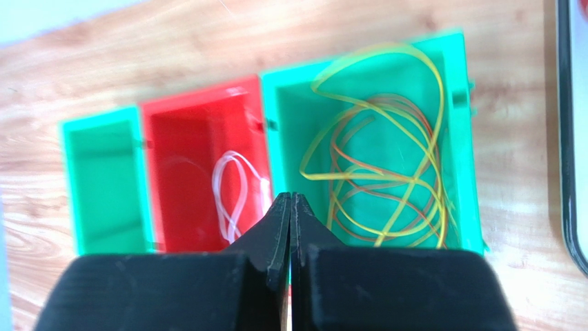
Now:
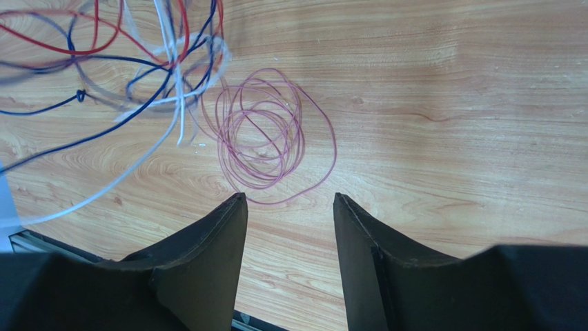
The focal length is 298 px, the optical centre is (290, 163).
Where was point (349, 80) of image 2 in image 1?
out of view
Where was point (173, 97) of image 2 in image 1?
out of view
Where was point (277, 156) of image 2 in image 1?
out of view
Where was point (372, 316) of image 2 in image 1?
on the gripper
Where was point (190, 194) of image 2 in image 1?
out of view
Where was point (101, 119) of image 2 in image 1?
out of view
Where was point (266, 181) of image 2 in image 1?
out of view
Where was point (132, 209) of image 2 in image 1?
out of view
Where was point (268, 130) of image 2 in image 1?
out of view
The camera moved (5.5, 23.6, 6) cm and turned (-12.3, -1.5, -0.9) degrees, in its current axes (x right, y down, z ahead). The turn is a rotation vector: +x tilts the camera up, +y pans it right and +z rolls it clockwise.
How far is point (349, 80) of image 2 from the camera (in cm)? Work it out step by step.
Same point in image 1: out of view, so can't triangulate
Depth ≈ 23.8 cm
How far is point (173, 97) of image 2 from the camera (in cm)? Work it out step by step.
Same point in image 1: out of view, so can't triangulate
Depth ≈ 32.7 cm
